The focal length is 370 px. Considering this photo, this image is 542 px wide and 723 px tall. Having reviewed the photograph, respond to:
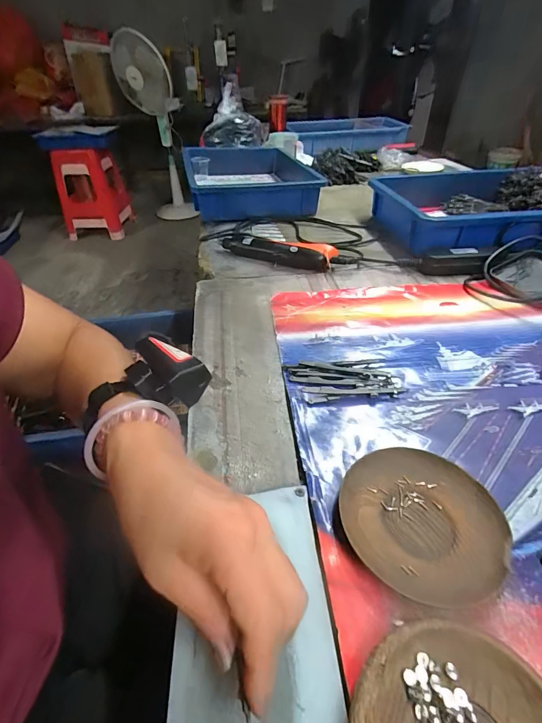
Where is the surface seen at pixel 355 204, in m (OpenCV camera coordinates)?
(0.201, -0.373, 0.876)

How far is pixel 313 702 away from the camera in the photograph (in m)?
0.195

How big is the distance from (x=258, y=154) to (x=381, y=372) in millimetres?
971

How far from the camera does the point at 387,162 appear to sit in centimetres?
113.4

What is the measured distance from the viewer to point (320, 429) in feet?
1.149

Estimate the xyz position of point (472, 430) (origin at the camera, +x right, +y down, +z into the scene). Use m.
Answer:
(0.190, 0.065, 0.348)

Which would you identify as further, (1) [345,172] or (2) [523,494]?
(1) [345,172]

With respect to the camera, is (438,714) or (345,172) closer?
(438,714)

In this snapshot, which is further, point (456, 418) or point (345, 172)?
point (345, 172)

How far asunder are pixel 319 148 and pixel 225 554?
151.0 centimetres

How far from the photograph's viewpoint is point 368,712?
186mm

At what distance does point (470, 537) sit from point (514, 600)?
41mm

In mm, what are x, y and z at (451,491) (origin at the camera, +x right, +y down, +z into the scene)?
(142, 102, 290)

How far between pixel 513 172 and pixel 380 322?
0.573m

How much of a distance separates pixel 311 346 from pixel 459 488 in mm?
227

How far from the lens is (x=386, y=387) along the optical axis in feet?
1.274

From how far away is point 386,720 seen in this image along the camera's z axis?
18.9 centimetres

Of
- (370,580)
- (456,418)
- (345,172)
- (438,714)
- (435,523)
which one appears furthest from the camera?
(345,172)

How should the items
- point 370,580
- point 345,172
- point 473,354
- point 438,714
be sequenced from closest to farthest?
point 438,714
point 370,580
point 473,354
point 345,172

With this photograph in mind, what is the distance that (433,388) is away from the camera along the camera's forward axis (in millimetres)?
395

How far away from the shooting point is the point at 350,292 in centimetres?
55.9

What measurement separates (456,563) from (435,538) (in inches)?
0.79

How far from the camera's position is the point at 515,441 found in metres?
0.339
